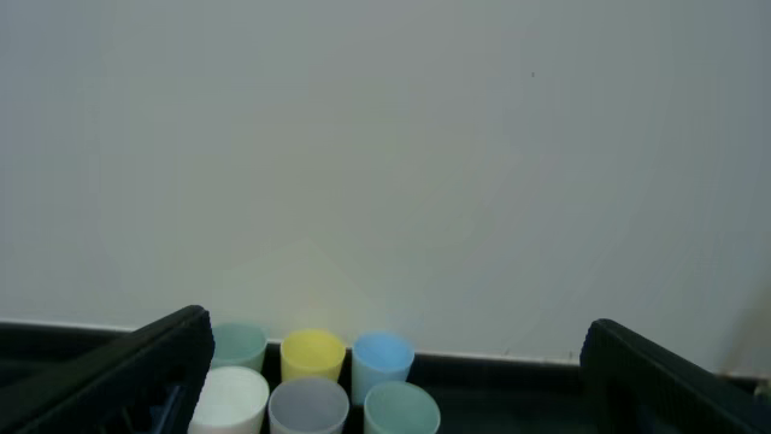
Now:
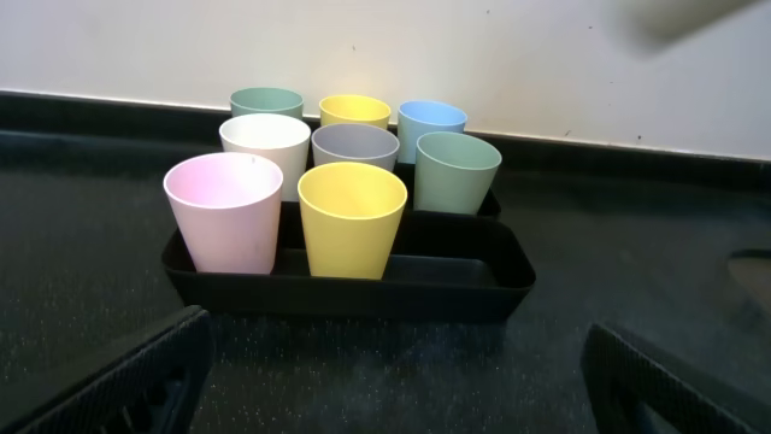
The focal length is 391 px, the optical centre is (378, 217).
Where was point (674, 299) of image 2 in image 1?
out of view
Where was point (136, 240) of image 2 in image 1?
out of view
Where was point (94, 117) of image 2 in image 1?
[60, 354]
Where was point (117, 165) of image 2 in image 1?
hidden
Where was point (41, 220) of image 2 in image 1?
out of view
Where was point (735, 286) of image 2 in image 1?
out of view
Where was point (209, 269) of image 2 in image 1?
out of view
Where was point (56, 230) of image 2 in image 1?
out of view
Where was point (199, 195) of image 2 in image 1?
out of view
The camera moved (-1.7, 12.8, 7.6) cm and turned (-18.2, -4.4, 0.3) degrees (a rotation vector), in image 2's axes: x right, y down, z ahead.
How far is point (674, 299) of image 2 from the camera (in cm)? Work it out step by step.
In image 1: out of view, so can't triangulate
Depth by eye ≈ 35.9 cm
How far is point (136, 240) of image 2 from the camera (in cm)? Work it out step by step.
In image 1: out of view, so can't triangulate
Depth by eye ≈ 33.3 cm
